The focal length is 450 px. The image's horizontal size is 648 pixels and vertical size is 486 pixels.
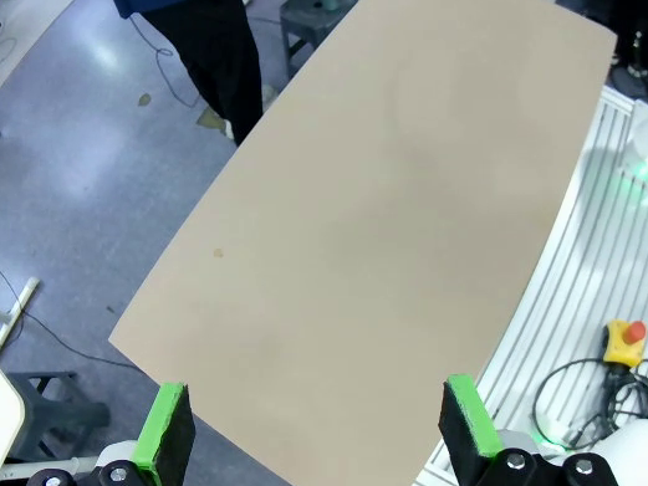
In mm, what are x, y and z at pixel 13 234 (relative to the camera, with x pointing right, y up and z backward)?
(-1699, 69, -2064)

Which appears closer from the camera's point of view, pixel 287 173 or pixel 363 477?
pixel 363 477

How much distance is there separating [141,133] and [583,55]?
197.1 centimetres

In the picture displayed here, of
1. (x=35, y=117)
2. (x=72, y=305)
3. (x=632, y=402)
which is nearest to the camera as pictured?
(x=632, y=402)

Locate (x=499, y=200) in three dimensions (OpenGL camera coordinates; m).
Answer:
(0.311, 0.077, -0.760)

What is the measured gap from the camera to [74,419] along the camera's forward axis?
4.667 ft

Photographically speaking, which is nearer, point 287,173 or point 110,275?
point 287,173

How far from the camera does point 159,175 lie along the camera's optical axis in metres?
1.988

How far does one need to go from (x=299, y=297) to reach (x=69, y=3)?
11.541 ft

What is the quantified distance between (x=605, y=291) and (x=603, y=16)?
1963mm

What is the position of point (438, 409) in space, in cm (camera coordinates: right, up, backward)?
(18.0, -25.8, -65.6)

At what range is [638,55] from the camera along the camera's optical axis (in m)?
1.677

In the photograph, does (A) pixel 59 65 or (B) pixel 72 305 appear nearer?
(B) pixel 72 305

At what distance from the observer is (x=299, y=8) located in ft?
5.430

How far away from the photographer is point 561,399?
746mm

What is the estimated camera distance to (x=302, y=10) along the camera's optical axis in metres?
1.646

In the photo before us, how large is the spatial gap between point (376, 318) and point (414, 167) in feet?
0.942

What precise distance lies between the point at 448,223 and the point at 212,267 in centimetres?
42.7

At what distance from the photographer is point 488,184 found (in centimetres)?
77.4

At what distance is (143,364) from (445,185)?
0.636m

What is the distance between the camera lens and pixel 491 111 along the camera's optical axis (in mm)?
826

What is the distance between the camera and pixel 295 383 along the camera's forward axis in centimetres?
70.6

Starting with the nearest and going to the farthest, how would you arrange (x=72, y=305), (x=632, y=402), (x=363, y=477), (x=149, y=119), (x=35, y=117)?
(x=363, y=477) < (x=632, y=402) < (x=72, y=305) < (x=149, y=119) < (x=35, y=117)
